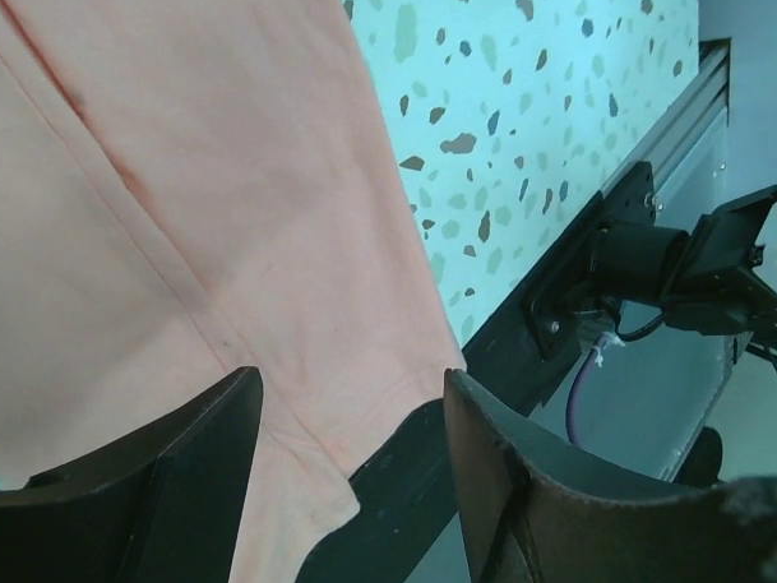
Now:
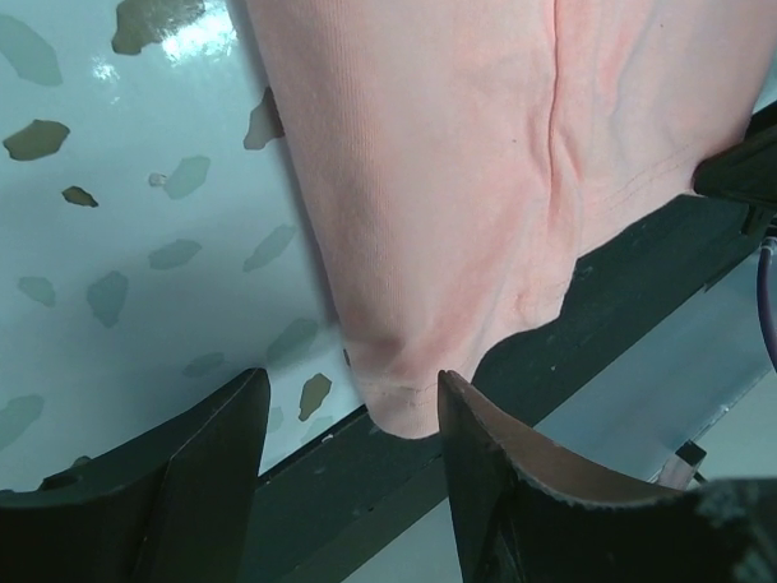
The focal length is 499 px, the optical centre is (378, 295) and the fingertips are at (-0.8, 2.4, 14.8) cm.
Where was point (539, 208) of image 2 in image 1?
[291, 466]
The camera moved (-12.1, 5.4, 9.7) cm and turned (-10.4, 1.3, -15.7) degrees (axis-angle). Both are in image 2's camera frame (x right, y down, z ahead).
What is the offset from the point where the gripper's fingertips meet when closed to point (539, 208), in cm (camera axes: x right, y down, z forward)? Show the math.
In image 1: (291, 466)
Lens distortion: small
Without the rotation = (291, 466) rotated by (10.4, -1.3, 15.7) degrees = (253, 341)
Shift in x = 253 - 539 = -286 px
Pixels from centre = 253 - 378 = -125 px
Depth = (focal length * move right - pixels from centre * move ahead) / shift = (499 * (-12.1) - (-125) * 9.7) / (-286) = (-6037.9 - (-1212.5)) / (-286) = -4825.4 / (-286) = 16.9 cm
Right of the camera = (x - centre x) * depth / focal length = (539 - 378) * 16.9 / 499 = 5.5 cm
Down from the camera = (y - centre y) * depth / focal length = (208 - 295) * 16.9 / 499 = -2.9 cm
From the fingertips = (right, down, depth) - fingertips = (5.5, -2.9, 16.9) - (-0.8, 2.4, 14.8) = (6.3, -5.3, 2.1) cm
Would closing now pinch that exact spot? no
